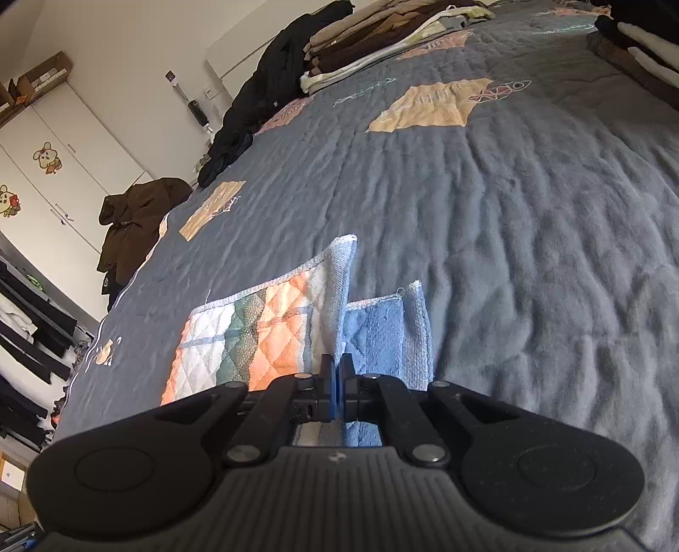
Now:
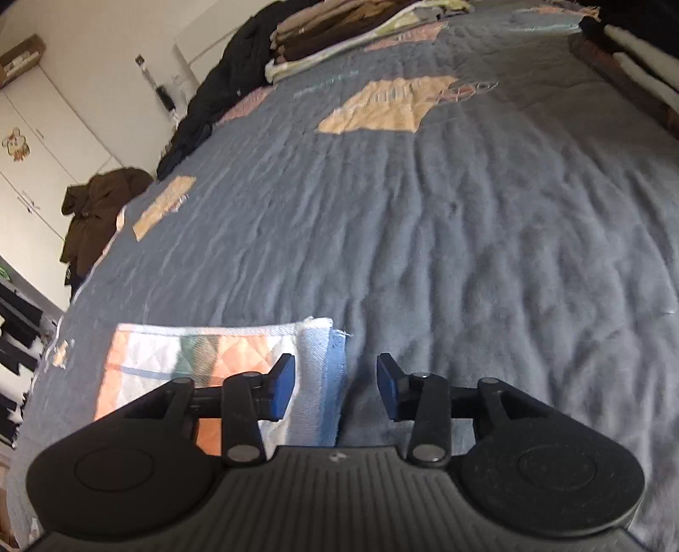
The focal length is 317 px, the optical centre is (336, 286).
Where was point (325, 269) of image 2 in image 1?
[404, 240]
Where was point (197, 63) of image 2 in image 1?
[228, 77]
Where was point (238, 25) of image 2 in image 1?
[270, 38]
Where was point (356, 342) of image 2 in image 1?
[444, 295]
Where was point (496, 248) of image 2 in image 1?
[554, 211]
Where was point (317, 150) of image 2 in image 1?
[373, 146]
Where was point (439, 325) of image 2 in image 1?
[518, 273]
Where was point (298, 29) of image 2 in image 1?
[331, 40]
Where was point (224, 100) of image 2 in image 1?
[261, 111]
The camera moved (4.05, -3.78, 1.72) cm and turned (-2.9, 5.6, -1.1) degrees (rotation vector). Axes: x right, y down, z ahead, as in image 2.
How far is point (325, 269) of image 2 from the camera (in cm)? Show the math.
Match in image 1: (404, 240)
Lens distortion: small
With the camera's turn undone = (404, 240) rotated by (2.9, -5.6, 1.1) degrees = (374, 225)
Shift in x = 374 − 325 = 49 px
Pixels from centre = 374 − 336 = 38 px
Depth = (focal length × move right − pixels from centre × move ahead) ÷ shift = (317 × 4.05 − 38 × 1.72) ÷ 49 = (1283.85 − 65.36) ÷ 49 = 1218.49 ÷ 49 = 24.9 cm
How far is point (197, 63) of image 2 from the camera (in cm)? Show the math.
Match in image 1: (228, 77)
Lens distortion: too large to triangulate
Estimated depth ≈ 120.3 cm
